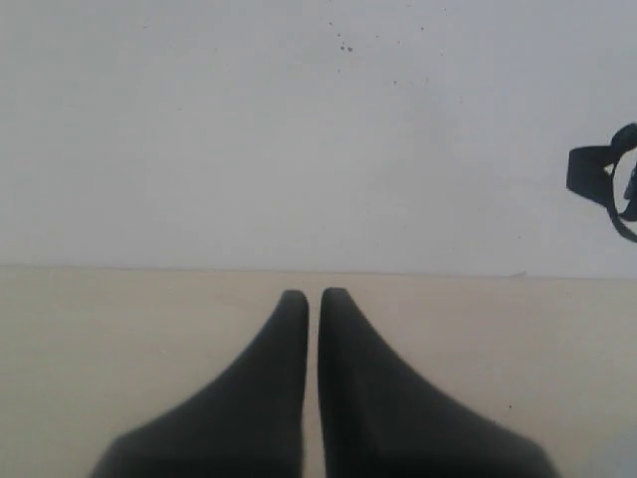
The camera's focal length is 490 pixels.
How much extra depth does the spot at 82,141 have over the spot at 115,413?
[A] 20.7 cm
[B] 11.4 cm
-> A
Less than 40 cm between the lens and the spot at 380,151?
[A] No
[B] Yes
-> A
Compute the depth of the spot at 199,47 in camera coordinates.
[A] 61.7 cm
[B] 21.9 cm
[C] 36.8 cm
-> A
Find the distance between the spot at 538,41 and the spot at 199,47.
[A] 30.1 cm
[B] 43.2 cm
-> B
Estimate how far the spot at 82,141 lies from the spot at 116,392 in the physical scene.
[A] 20.1 cm
[B] 34.3 cm
-> B
The spot at 379,65 vs the spot at 116,392: is the first one nearer the camera?
[A] No
[B] Yes
-> A
